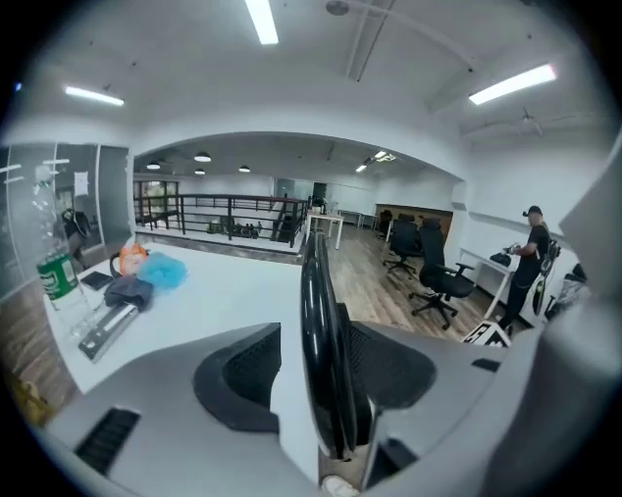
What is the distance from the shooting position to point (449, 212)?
9.740 ft

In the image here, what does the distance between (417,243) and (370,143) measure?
2165mm

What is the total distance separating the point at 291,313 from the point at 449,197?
4710mm

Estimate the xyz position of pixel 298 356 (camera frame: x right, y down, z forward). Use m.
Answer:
(-0.025, 0.211, 0.254)

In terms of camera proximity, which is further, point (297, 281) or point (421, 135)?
point (421, 135)

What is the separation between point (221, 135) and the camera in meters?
2.436

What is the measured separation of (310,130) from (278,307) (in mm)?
2967

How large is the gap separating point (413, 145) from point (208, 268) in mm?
3575

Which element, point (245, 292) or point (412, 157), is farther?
point (412, 157)

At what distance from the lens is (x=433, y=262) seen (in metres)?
1.509

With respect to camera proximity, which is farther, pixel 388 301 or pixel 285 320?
pixel 388 301

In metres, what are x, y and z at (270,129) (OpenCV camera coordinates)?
(-0.765, -2.208, 2.296)

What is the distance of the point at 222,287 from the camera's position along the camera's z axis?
42.6 cm

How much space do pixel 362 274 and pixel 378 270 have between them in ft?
1.653

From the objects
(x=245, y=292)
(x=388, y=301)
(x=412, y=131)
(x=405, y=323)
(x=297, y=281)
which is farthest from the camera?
(x=412, y=131)

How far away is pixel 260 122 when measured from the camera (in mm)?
2244

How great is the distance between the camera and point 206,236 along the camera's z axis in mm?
3089

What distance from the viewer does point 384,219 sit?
5272 mm

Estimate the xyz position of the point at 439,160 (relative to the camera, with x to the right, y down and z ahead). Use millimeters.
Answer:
(2633, -1840, 2222)

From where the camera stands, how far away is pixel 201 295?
37.4 centimetres

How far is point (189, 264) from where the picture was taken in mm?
526

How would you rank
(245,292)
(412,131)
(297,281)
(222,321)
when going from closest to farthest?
(222,321) → (245,292) → (297,281) → (412,131)

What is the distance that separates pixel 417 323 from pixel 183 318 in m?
1.938
